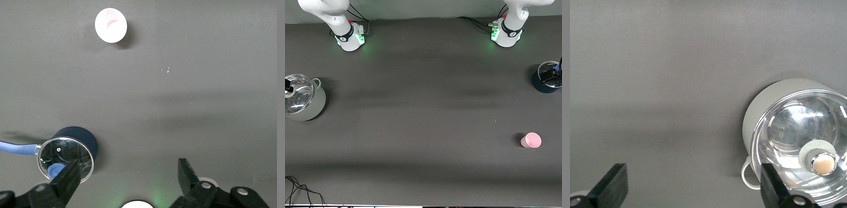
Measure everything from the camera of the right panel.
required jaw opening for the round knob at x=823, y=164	4 cm
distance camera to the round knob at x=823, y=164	39 cm
